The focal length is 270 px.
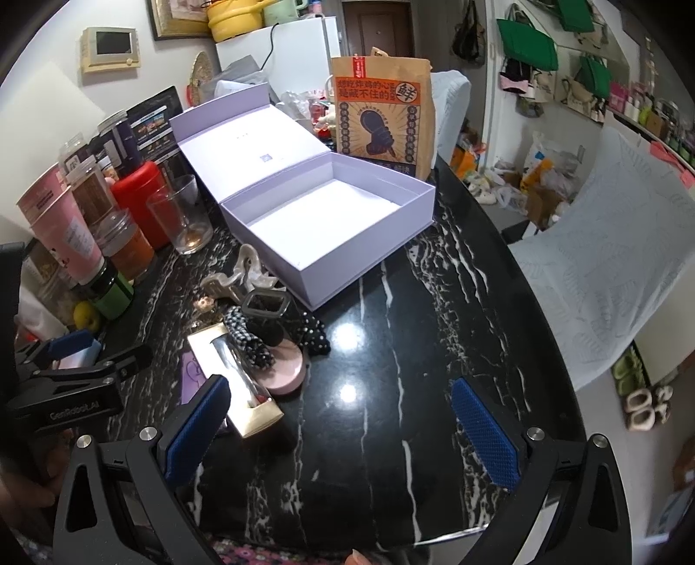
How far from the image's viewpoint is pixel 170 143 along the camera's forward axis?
0.385 meters

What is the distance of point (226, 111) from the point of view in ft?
1.358

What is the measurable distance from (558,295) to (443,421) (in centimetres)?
61.9

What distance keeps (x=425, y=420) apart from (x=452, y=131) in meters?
0.700

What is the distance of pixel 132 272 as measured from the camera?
1.114 feet

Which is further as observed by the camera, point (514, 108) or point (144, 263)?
point (514, 108)

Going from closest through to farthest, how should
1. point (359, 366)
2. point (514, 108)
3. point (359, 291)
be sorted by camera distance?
point (359, 366) → point (359, 291) → point (514, 108)

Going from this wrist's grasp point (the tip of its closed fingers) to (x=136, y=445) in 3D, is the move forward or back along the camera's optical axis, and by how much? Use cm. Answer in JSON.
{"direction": "back", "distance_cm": 7.4}

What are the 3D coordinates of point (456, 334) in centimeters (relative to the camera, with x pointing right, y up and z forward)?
(11.4, -3.7, 24.7)

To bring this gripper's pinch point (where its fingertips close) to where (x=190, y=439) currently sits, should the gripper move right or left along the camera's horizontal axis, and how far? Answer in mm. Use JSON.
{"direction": "left", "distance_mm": 53}

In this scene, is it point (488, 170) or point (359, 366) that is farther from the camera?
point (488, 170)

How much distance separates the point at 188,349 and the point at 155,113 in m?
0.466

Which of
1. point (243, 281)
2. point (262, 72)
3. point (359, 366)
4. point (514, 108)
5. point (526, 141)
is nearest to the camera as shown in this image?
point (359, 366)

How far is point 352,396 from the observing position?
0.222 metres

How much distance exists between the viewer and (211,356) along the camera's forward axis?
0.634ft

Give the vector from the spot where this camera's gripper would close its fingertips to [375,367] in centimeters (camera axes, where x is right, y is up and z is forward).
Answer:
(2.9, -2.7, 10.8)

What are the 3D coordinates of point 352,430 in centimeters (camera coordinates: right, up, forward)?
(0.8, -11.0, 20.3)

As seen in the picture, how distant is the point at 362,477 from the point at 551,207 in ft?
5.936

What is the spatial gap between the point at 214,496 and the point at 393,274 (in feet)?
0.984

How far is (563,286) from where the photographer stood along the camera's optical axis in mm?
552

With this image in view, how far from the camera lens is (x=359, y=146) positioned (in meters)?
0.407

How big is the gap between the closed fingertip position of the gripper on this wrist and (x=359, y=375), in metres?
0.111

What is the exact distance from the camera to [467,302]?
270 mm

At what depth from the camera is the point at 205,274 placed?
0.347 m

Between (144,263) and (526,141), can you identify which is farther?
(526,141)

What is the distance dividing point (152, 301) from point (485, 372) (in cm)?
43.6

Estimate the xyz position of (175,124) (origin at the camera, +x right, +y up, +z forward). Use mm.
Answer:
(-320, 330, 359)
